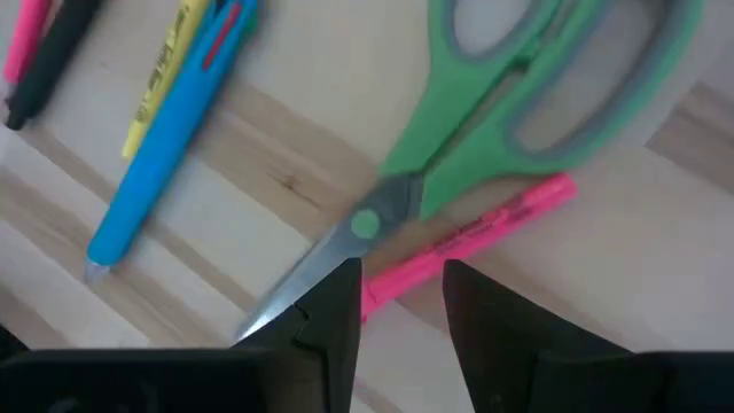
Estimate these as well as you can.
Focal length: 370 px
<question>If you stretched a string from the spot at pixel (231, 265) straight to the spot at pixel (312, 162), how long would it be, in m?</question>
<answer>Around 0.057m.</answer>
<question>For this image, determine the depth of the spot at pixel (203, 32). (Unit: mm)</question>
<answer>Around 134mm.</answer>
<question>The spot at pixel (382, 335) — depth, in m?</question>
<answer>Around 0.143m.</answer>
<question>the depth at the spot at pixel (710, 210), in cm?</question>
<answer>Around 11.2cm.</answer>
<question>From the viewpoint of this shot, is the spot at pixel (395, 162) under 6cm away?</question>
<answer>Nope.</answer>
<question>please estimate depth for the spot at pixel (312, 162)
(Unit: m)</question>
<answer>Around 0.140m.</answer>
